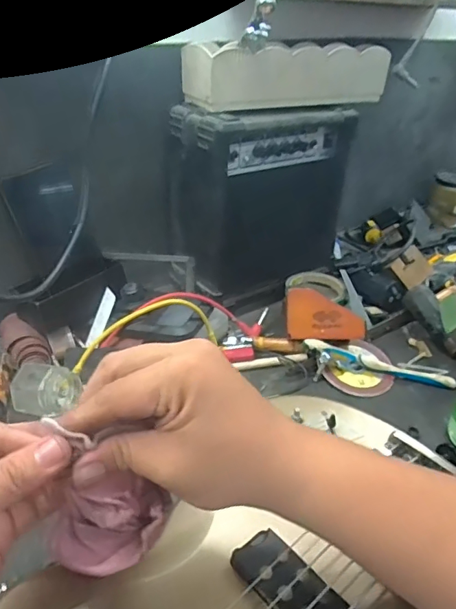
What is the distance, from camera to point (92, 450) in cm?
27.7

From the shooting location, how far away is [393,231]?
0.893 meters

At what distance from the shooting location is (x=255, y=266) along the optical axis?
698 millimetres

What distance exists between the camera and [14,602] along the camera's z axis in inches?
12.59

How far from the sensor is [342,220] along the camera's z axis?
3.202 ft

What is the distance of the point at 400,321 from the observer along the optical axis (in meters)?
0.679

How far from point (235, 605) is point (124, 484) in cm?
12.2

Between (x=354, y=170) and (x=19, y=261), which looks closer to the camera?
(x=19, y=261)

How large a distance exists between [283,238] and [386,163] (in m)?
0.386

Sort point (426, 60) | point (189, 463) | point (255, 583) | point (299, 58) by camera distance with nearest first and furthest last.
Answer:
point (189, 463) < point (255, 583) < point (299, 58) < point (426, 60)

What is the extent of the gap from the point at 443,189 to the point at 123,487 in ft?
3.094

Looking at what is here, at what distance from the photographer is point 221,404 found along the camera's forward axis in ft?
0.893

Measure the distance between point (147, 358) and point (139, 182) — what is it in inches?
16.47

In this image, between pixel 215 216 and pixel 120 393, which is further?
pixel 215 216

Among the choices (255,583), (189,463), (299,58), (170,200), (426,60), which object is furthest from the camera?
(426,60)

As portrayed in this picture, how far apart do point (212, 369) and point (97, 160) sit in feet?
1.396

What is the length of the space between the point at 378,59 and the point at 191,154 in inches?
11.39

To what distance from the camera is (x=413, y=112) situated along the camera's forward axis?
974mm

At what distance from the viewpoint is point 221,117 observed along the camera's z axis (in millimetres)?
562

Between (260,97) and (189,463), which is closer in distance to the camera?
(189,463)

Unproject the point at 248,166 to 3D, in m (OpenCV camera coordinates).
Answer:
(0.026, -0.175, 0.619)

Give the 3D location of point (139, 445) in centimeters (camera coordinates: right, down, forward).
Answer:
(-5.0, 8.0, 27.5)

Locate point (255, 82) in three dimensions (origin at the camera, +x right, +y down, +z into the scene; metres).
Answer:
(0.032, -0.263, 0.579)
